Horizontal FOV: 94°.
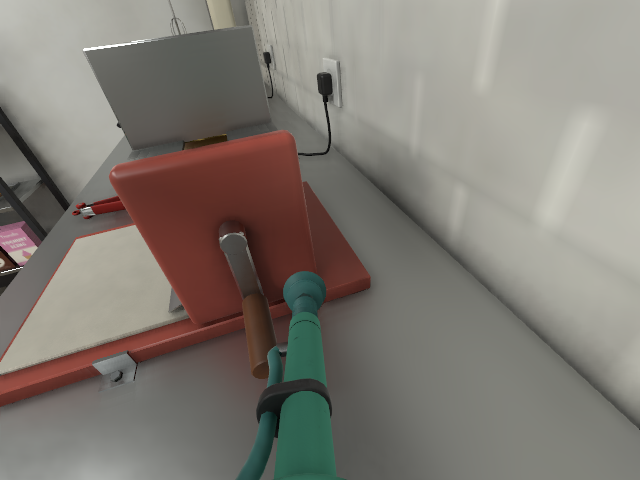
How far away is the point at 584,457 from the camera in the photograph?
8.19 inches

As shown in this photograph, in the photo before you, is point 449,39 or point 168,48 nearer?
point 168,48

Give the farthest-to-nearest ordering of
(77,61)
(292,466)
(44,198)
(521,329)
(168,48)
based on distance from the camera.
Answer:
(44,198) → (77,61) → (521,329) → (168,48) → (292,466)

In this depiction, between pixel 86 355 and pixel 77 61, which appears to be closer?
pixel 86 355

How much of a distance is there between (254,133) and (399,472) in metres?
0.28

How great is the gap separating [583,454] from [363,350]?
170 millimetres

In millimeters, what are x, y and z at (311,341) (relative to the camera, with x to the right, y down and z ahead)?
(-4, 48, 142)

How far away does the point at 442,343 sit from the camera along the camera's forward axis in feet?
0.95

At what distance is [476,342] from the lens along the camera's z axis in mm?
285

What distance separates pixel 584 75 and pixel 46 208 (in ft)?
7.75

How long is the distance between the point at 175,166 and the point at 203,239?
6.6 cm

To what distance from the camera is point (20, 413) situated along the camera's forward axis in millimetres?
280

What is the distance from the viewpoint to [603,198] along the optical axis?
0.20 meters

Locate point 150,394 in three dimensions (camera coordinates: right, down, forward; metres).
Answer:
(-0.160, 0.146, 0.281)

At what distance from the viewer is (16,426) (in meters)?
0.27

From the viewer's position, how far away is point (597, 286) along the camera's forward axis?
22.2 cm

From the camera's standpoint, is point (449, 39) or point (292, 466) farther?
point (449, 39)

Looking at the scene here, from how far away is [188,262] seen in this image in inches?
10.41

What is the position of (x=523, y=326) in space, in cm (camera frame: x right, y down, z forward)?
(20.0, 8.5, 29.3)

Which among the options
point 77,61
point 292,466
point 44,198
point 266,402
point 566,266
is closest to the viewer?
point 292,466

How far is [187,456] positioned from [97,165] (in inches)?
77.62

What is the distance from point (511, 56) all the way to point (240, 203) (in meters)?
0.25

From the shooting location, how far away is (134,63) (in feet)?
0.72
